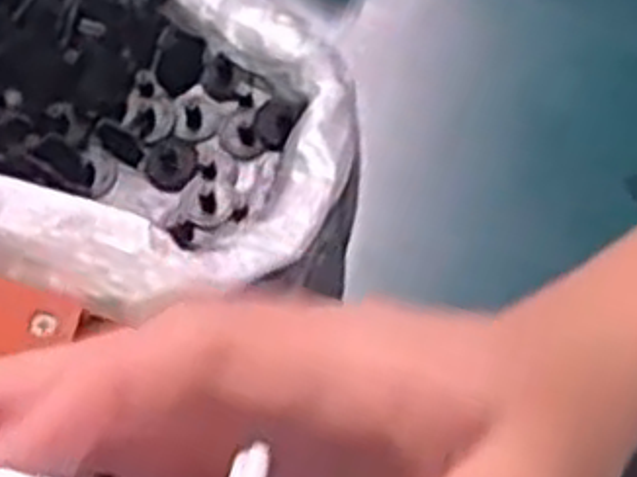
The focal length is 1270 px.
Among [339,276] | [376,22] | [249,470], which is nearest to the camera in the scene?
[249,470]

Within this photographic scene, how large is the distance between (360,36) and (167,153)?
3.41 inches

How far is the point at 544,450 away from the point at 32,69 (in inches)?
11.60

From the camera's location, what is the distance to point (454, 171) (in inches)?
17.91

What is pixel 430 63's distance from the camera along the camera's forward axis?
47.5 cm

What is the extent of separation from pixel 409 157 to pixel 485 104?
3.8 cm

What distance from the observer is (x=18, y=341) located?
376mm

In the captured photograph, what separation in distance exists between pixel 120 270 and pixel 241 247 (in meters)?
0.04

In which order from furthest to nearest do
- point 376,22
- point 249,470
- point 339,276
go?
point 376,22 > point 339,276 > point 249,470

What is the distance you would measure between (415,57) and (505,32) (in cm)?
3.7

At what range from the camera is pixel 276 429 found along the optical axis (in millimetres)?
237

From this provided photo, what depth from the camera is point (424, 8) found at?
0.49 meters

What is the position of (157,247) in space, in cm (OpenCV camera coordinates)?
(-4.9, 0.2, 39.2)

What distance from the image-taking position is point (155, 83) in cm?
47.4

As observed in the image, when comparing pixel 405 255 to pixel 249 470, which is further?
pixel 405 255

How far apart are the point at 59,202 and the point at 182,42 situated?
0.10 metres

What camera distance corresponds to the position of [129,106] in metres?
0.47

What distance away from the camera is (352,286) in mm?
441

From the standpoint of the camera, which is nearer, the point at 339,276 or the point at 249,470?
the point at 249,470

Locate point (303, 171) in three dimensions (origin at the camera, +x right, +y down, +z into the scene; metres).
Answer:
(-0.005, -0.023, 0.434)

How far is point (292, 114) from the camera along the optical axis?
1.505 ft

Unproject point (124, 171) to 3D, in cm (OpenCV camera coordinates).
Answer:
(-7.2, -2.5, 47.0)
